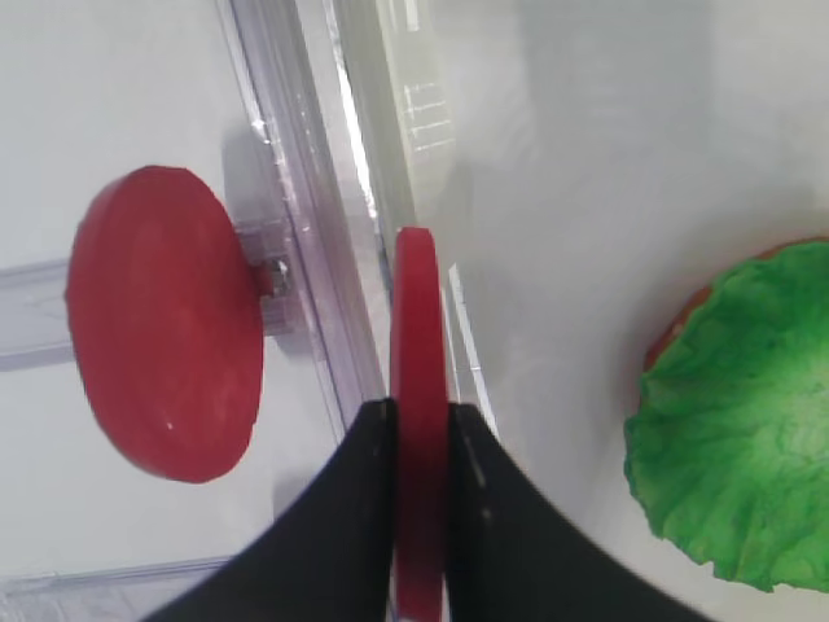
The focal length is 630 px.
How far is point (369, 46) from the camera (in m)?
0.180
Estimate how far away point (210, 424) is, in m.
0.157
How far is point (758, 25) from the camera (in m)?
0.172
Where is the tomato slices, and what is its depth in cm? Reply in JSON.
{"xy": [163, 341], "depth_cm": 14.4}
